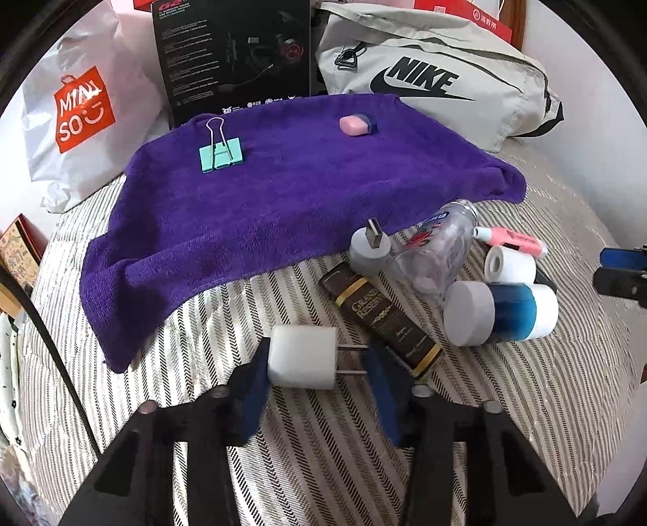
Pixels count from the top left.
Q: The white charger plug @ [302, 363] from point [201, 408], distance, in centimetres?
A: ~4.6 centimetres
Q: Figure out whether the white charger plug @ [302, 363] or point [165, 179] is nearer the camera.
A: the white charger plug @ [302, 363]
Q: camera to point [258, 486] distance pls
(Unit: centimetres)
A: ~8.6 centimetres
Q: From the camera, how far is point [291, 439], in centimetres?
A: ~10.1 centimetres
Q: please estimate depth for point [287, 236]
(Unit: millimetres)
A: ~135 millimetres
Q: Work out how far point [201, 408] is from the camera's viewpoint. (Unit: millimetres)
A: ~65 millimetres
